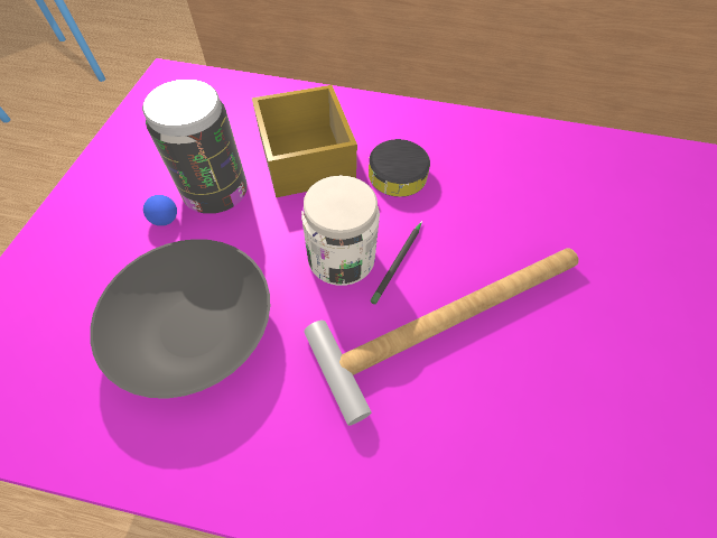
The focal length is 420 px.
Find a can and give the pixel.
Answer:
(399, 167)

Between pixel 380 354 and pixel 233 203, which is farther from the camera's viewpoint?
pixel 233 203

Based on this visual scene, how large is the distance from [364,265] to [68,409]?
34.2 centimetres

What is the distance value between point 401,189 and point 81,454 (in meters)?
0.47

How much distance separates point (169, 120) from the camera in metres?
0.44

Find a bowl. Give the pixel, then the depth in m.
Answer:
(179, 318), 0.478 m

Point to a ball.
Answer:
(159, 210)

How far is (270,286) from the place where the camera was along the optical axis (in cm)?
50.7

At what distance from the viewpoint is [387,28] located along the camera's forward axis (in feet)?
2.56

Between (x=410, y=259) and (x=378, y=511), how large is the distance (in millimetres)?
282

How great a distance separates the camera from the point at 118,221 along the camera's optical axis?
0.55 meters

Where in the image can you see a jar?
(341, 229)

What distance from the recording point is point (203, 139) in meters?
0.46

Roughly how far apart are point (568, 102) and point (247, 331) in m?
0.77

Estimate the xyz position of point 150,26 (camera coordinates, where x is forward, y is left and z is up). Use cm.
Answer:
(194.1, 96.5, 112.7)

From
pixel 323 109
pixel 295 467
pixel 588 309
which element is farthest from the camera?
pixel 323 109

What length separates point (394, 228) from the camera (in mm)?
558

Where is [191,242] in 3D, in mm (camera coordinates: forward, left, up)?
(486, 195, 31)

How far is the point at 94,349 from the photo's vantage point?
0.41 metres

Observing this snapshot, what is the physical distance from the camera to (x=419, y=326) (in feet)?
1.50

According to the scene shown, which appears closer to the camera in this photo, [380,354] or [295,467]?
[295,467]
